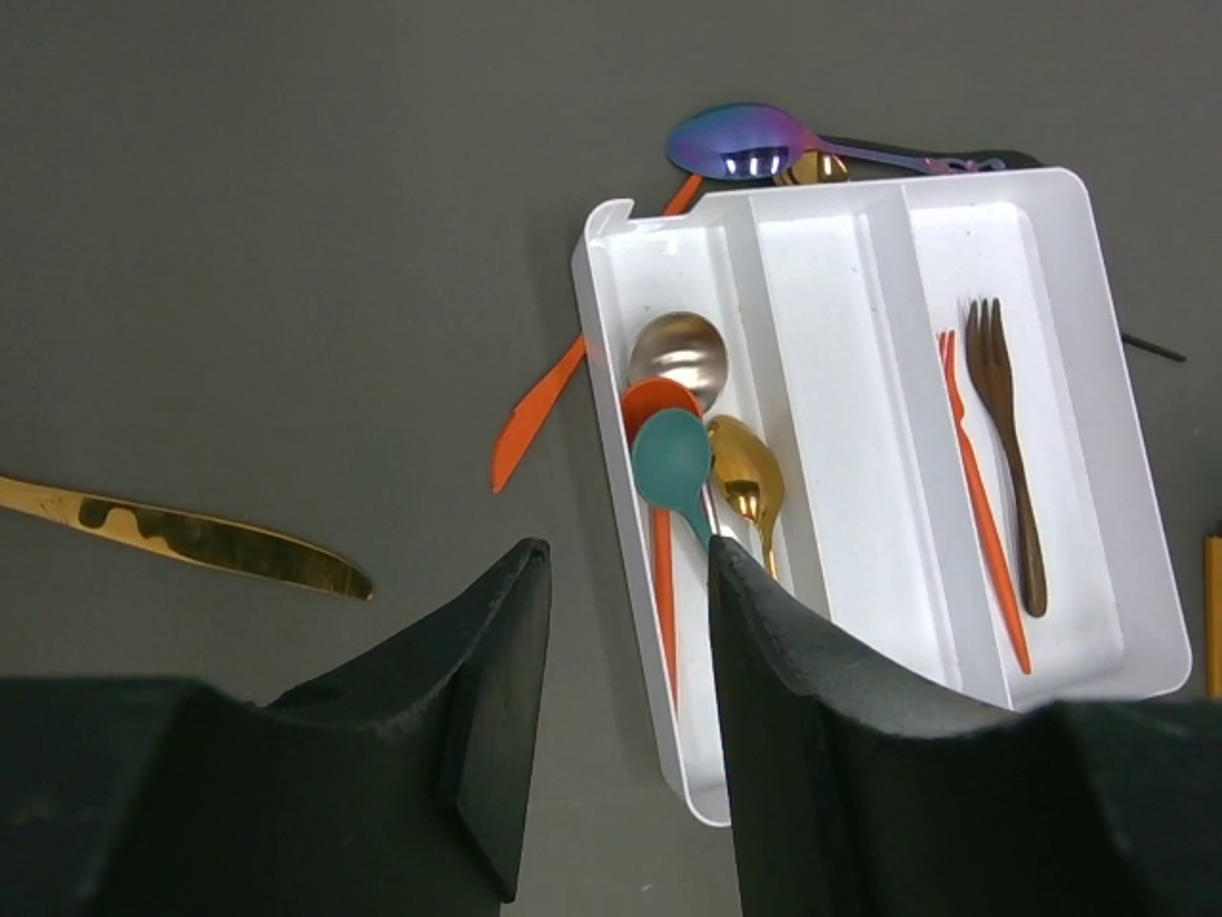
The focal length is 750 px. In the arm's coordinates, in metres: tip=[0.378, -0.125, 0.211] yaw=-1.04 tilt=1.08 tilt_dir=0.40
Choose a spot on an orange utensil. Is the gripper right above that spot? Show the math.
Orange utensil: pixel (999, 572)
Where the gripper would land: (530, 582)
Gap right in the picture ≈ 0.234 m
Gap up in the picture ≈ 0.006 m
Picture right, in the arm's axes = (cos(yaw), sin(yaw)) = (cos(-1.04), sin(-1.04)) = (0.506, -0.862)
Picture up, in the arm's axes = (-sin(yaw), cos(yaw)) = (0.862, 0.506)
Move = gap right × picture right + gap up × picture up = 0.234 × (0.506, -0.862) + 0.006 × (0.862, 0.506) = (0.124, -0.199) m
Goal = tip + move = (0.378, -0.125) + (0.124, -0.199) = (0.502, -0.324) m
Length of the move = √(0.124² + (-0.199)²) = 0.234 m
Lined up (within 0.02 m)? 0.234 ≥ 0.02, so no
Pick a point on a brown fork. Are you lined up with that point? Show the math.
Brown fork: pixel (986, 335)
Where the gripper would land: (530, 582)
Gap right in the picture ≈ 0.235 m
Gap up in the picture ≈ 0.130 m
Picture right, in the arm's axes = (cos(yaw), sin(yaw)) = (cos(-1.04), sin(-1.04)) = (0.506, -0.862)
Picture up, in the arm's axes = (-sin(yaw), cos(yaw)) = (0.862, 0.506)
Move = gap right × picture right + gap up × picture up = 0.235 × (0.506, -0.862) + 0.130 × (0.862, 0.506) = (0.231, -0.137) m
Goal = tip + move = (0.378, -0.125) + (0.231, -0.137) = (0.609, -0.262) m
Length of the move = √(0.231² + (-0.137)²) = 0.269 m
Lined up (within 0.02 m)? 0.269 ≥ 0.02, so no
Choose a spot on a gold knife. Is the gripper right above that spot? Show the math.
Gold knife: pixel (184, 535)
Where the gripper would land: (530, 582)
Gap right in the picture ≈ -0.143 m
Gap up in the picture ≈ 0.018 m
Picture right, in the arm's axes = (cos(yaw), sin(yaw)) = (cos(-1.04), sin(-1.04)) = (0.506, -0.862)
Picture up, in the arm's axes = (-sin(yaw), cos(yaw)) = (0.862, 0.506)
Move = gap right × picture right + gap up × picture up = -0.143 × (0.506, -0.862) + 0.018 × (0.862, 0.506) = (-0.057, 0.132) m
Goal = tip + move = (0.378, -0.125) + (-0.057, 0.132) = (0.321, 0.007) m
Length of the move = √((-0.057)² + 0.132²) = 0.144 m
Lined up (within 0.02 m)? 0.144 ≥ 0.02, so no
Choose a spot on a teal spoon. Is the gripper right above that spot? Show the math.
Teal spoon: pixel (673, 453)
Where the gripper would land: (530, 582)
Gap right in the picture ≈ 0.056 m
Gap up in the picture ≈ 0.053 m
Picture right, in the arm's axes = (cos(yaw), sin(yaw)) = (cos(-1.04), sin(-1.04)) = (0.506, -0.862)
Picture up, in the arm's axes = (-sin(yaw), cos(yaw)) = (0.862, 0.506)
Move = gap right × picture right + gap up × picture up = 0.056 × (0.506, -0.862) + 0.053 × (0.862, 0.506) = (0.074, -0.021) m
Goal = tip + move = (0.378, -0.125) + (0.074, -0.021) = (0.452, -0.146) m
Length of the move = √(0.074² + (-0.021)²) = 0.077 m
Lined up (within 0.02 m)? 0.077 ≥ 0.02, so no
